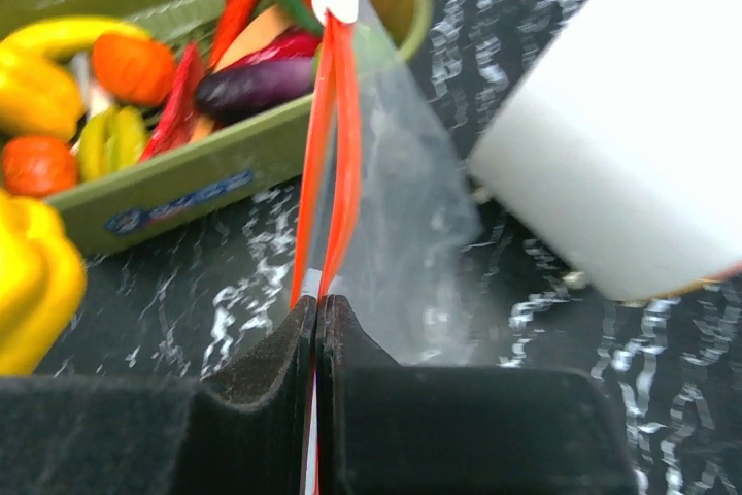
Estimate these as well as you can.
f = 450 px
- How much more forward travel do the fingers need to be level with the orange carrot located at (232, 23)?
Options: 10.2 cm | 37.5 cm | 19.6 cm | 71.9 cm
- 37.5 cm
- How far do I shift left or right to line up with the orange carrot located at (232, 23)?
Options: left 9.5 cm | right 9.5 cm
- left 9.5 cm
